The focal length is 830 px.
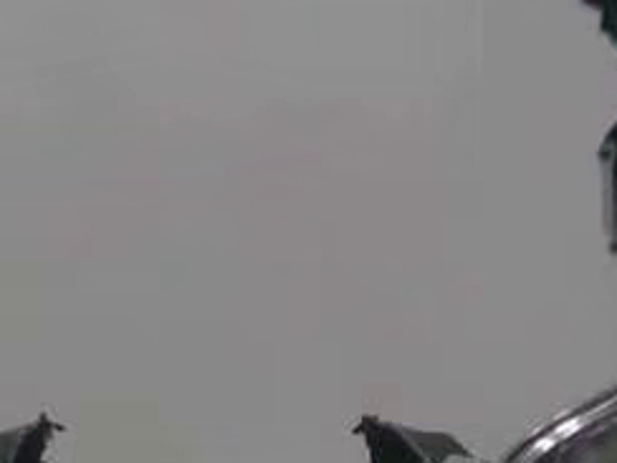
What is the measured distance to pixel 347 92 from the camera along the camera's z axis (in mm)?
692

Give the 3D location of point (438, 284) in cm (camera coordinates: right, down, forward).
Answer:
(10.2, 4.4, 71.0)

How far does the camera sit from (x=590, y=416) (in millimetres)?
487

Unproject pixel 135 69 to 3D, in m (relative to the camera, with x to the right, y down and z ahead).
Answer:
(-0.139, -0.129, 0.652)

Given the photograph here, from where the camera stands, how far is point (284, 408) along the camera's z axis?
66.6cm

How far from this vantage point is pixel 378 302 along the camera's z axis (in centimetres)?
69.7

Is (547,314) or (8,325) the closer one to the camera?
(8,325)

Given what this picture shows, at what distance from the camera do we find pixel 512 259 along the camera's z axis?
0.72 m

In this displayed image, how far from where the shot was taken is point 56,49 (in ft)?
2.10

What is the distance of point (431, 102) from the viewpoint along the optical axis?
716 mm

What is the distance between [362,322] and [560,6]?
313mm

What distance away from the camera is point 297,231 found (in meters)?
0.68

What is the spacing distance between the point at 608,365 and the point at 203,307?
33.8 cm

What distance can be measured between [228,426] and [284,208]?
0.585 ft

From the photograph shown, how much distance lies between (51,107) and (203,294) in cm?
19.1

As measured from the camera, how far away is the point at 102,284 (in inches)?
25.13

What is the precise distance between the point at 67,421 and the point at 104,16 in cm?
32.1

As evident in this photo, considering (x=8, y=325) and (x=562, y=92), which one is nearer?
(x=8, y=325)

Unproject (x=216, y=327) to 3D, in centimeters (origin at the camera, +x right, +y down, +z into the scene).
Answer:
(-7.5, 7.6, 65.7)

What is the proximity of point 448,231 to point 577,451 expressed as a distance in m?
0.27
